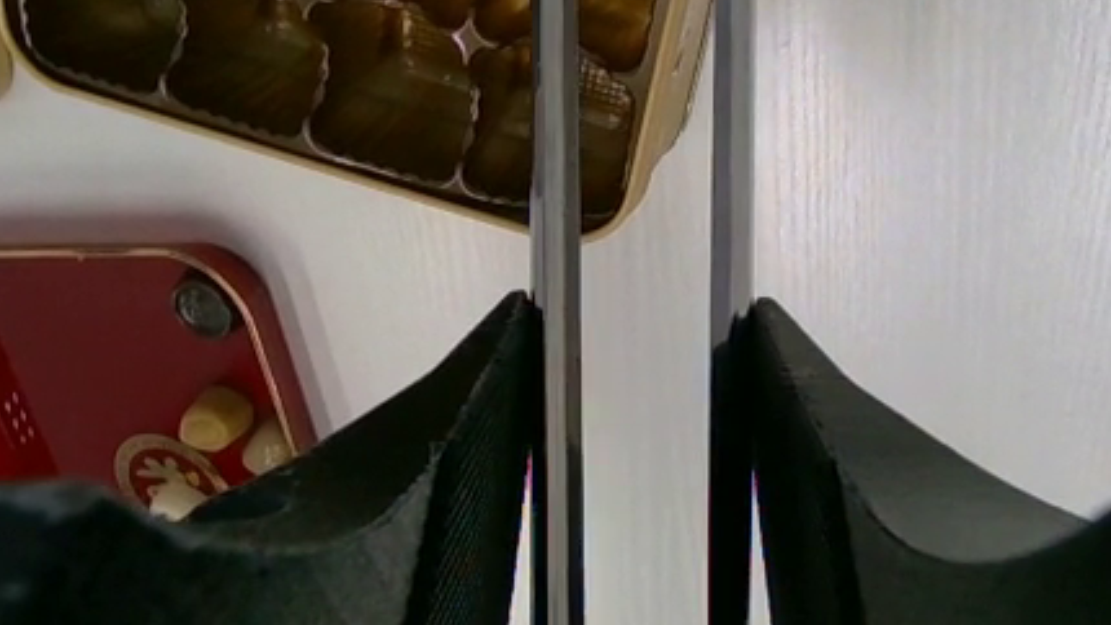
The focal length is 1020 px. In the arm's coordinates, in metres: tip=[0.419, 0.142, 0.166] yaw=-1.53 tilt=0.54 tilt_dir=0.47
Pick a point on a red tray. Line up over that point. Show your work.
Red tray: at (63, 362)
Spot straight below the gripper: (777, 67)
Offset right in the image ≈ -0.275 m
Offset up in the image ≈ -0.141 m
Image right, in the arm's axes = (cos(yaw), sin(yaw)) = (cos(-1.53), sin(-1.53)) = (0.041, -0.999)
Image up, in the arm's axes = (-sin(yaw), cos(yaw)) = (0.999, 0.041)
Move = offset right · image right + offset up · image up = -0.275 · (0.041, -0.999) + (-0.141) · (0.999, 0.041) = (-0.152, 0.269) m
New position = tip + move = (0.419, 0.142) + (-0.152, 0.269) = (0.267, 0.411) m
Length of the move = √((-0.152)² + 0.269²) = 0.309 m
Already lined up (within 0.02 m)? 0.309 ≥ 0.02, so no
